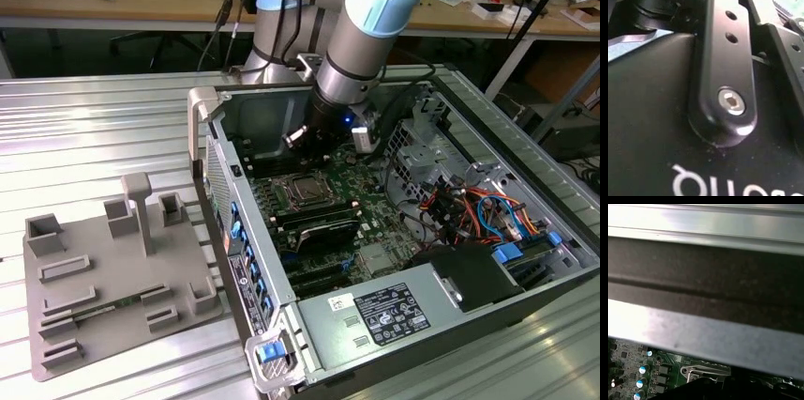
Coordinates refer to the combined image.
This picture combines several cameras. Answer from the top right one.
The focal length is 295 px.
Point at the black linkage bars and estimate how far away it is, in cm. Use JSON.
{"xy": [723, 41], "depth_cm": 9.1}
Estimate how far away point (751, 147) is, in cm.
7.7
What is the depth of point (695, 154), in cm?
6.8
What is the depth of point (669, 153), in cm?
6.6
